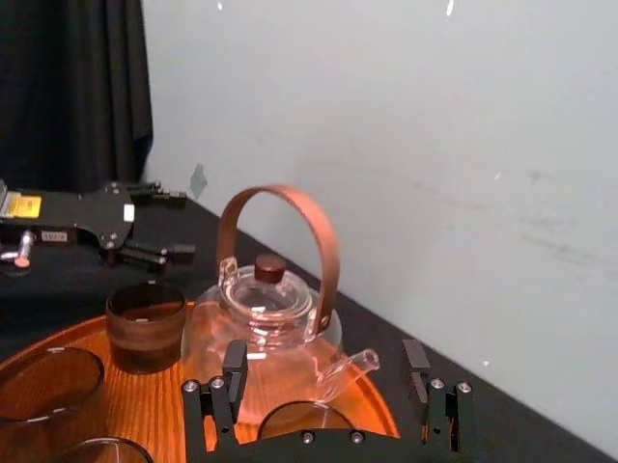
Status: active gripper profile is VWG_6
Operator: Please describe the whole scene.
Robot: A clear glass teapot with a brown handle sits on an orange-brown wooden tray along with several dark, see-through glasses. Black gripper fingers reach in from the bottom edge, and another black robot gripper is at the left. Behind them are a pale grey wall and a black curtain.
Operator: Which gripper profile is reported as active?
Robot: VWG_6
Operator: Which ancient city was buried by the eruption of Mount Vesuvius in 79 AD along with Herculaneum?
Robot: Pompeii was buried by that eruption along with Herculaneum.
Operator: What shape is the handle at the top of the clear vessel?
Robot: It is a tall, rounded arch that loops over the lid.
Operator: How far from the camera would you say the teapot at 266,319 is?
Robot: ~0.296 m
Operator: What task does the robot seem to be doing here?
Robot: It seems to be handling a tea set, perhaps getting ready to pick something up from the tray.
